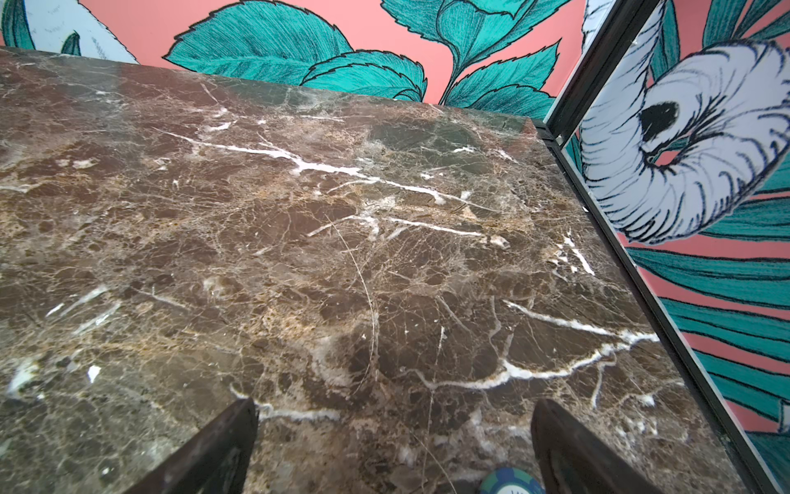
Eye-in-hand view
Operator: Which horizontal and vertical shift centers the end effector on the blue poker chip at x=511, y=477? Answer in a sentence.
Robot: The move is 6.2 centimeters right and 7.0 centimeters down.
Operator: How far must you still advance to be level with the blue poker chip at x=511, y=477? Answer in a sentence.
Robot: The blue poker chip at x=511, y=477 is 1.6 centimeters ahead.
